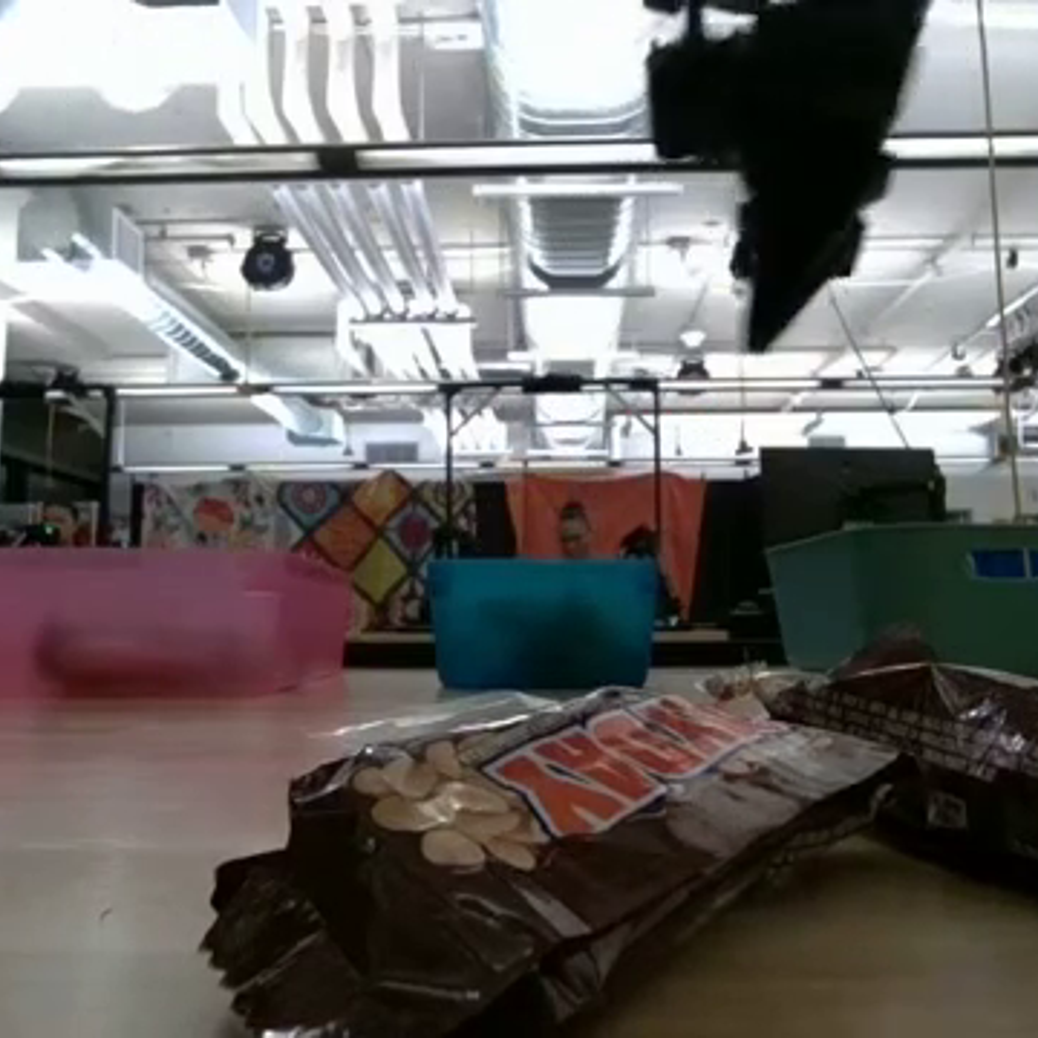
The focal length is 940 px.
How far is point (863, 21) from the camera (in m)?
0.340
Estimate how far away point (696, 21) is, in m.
0.410
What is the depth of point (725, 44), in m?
0.406
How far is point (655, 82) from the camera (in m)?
0.431
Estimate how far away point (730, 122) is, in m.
0.445
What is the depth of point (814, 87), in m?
0.363
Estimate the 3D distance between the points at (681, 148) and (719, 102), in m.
0.042
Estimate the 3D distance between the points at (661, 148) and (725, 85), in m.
0.053
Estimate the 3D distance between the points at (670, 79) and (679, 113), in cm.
1.7
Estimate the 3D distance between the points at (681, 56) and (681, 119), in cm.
3.8
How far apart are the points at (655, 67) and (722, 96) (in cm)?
3.3
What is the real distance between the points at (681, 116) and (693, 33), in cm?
4.0
